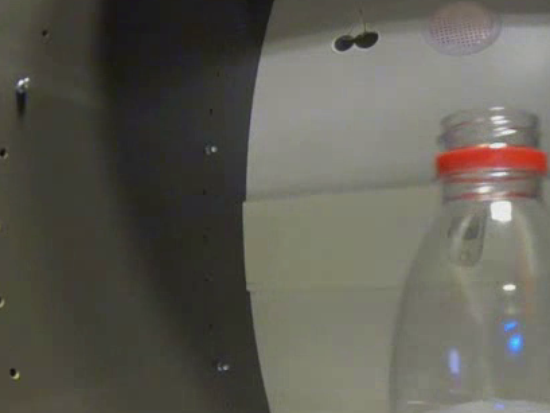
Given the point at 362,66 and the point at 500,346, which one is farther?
the point at 362,66

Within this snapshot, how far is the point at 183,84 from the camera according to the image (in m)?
0.288

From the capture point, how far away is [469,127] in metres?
0.107

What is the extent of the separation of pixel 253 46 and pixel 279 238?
0.626 ft

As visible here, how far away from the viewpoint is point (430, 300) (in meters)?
0.101

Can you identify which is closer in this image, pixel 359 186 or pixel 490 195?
pixel 490 195

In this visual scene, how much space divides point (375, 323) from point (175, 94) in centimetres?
22.8

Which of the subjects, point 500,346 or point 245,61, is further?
point 245,61

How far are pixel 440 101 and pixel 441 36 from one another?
2.64 inches

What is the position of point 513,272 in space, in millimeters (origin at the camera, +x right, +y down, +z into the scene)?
(56, 18, 89)

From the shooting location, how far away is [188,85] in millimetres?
294

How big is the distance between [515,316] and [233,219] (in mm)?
266

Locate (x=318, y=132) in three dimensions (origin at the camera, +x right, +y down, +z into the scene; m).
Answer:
(0.031, -0.064, 0.334)

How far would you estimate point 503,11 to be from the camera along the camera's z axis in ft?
0.941

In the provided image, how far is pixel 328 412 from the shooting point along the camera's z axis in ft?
0.995

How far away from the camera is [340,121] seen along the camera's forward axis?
0.327m

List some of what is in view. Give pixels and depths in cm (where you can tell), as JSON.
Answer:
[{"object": "clear plastic bottle", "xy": [499, 343]}, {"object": "pale back panel", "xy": [478, 74], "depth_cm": 28.6}]

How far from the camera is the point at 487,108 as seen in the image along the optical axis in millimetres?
279
